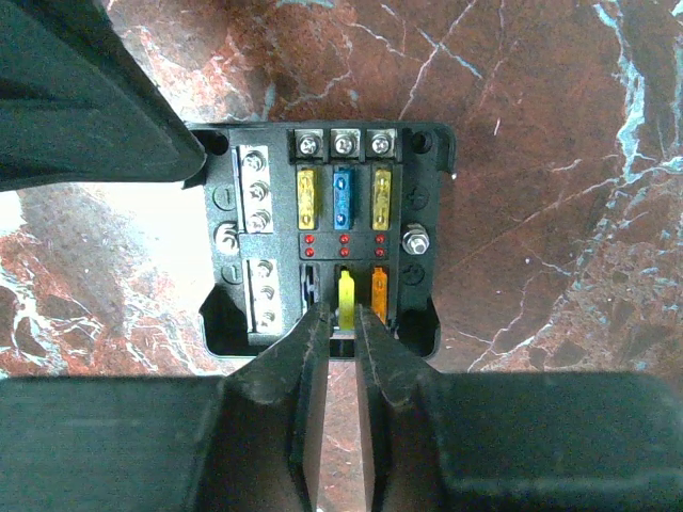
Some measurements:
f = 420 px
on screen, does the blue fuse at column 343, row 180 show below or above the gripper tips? above
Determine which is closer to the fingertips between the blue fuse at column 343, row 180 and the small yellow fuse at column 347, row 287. small yellow fuse
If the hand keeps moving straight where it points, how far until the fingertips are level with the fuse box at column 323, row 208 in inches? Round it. 1
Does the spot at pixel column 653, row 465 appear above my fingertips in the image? no
